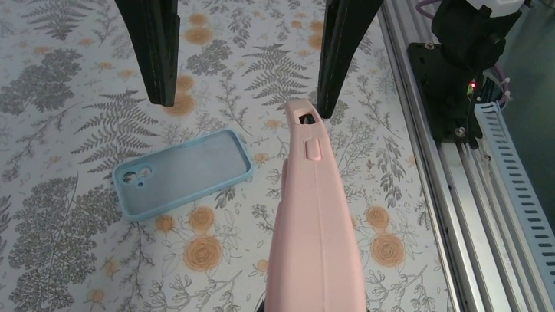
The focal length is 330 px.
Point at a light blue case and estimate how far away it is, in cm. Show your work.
Pixel: (177, 174)
Edge pixels: (118, 196), (246, 151)
Span in pixels = sqrt((246 - 118)^2 + (196 - 151)^2) = 136 px
Actual span: about 15.3 cm
Distance from the camera = focal length * actual span / span in pixels = 330 * 15.3 / 136 = 37.1 cm
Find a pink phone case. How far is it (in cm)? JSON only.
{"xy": [315, 302], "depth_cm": 5.7}
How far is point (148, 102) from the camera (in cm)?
44.6
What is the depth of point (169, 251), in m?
0.349
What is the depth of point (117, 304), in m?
0.318
